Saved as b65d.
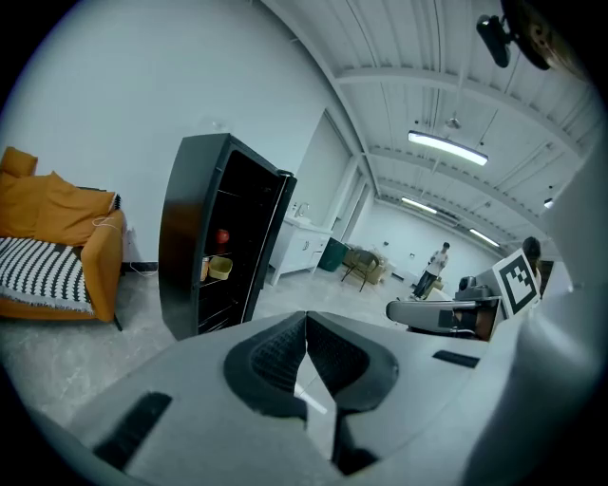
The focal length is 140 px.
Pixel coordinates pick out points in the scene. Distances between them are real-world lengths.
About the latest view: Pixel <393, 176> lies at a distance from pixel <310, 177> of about 2.93 m.
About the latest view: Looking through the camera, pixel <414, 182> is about 3.24 m away.
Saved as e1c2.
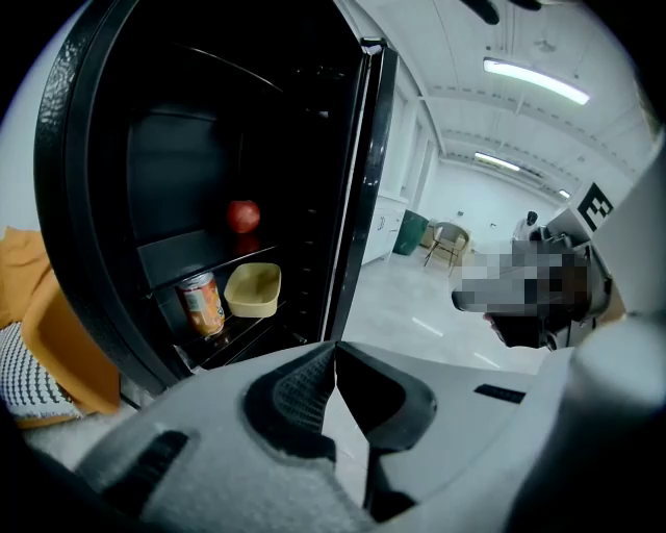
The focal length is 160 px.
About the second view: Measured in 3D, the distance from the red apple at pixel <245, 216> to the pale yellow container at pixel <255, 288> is 0.18 m.
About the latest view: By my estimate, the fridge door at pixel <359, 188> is 0.27 m from the camera.
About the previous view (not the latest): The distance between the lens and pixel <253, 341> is 0.06 m.
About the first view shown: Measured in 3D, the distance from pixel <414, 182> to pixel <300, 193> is 3.41 m.
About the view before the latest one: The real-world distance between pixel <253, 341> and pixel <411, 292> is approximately 5.16 m.
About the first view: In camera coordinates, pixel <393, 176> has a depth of 3.54 m.
